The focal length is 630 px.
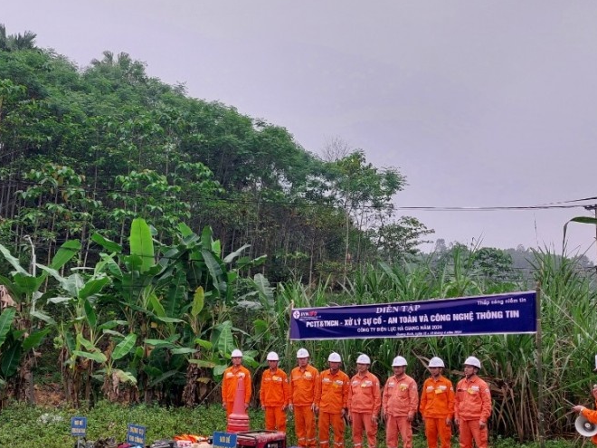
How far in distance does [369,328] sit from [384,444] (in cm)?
193

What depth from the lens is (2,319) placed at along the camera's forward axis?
37.7 ft

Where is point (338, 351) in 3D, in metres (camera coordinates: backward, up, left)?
(-12.23, -2.46, -0.76)

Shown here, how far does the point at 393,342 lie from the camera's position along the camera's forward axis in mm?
11775

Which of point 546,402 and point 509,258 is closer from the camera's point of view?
point 546,402

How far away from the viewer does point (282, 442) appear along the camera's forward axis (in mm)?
8992

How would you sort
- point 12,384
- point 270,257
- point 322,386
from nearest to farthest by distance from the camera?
point 322,386 < point 12,384 < point 270,257

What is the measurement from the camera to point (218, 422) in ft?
37.9

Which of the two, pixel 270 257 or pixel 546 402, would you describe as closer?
pixel 546 402

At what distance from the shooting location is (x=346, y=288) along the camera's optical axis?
14022 millimetres

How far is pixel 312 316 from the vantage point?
11.7 m

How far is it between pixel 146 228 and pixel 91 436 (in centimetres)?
436

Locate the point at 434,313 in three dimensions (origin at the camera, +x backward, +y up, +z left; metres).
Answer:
(-10.08, -1.40, -2.08)

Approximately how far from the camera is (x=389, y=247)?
1077 inches

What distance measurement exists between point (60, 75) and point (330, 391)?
1137 inches

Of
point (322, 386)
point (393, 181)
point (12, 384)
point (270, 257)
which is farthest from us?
point (393, 181)

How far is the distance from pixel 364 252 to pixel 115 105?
1505 cm

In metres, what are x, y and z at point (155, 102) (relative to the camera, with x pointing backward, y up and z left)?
(-38.47, 7.40, 8.80)

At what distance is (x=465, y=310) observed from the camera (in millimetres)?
9747

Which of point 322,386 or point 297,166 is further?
point 297,166

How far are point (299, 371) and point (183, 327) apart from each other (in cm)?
420

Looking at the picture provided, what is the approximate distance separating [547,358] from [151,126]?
19077mm

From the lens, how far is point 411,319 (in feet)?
34.0
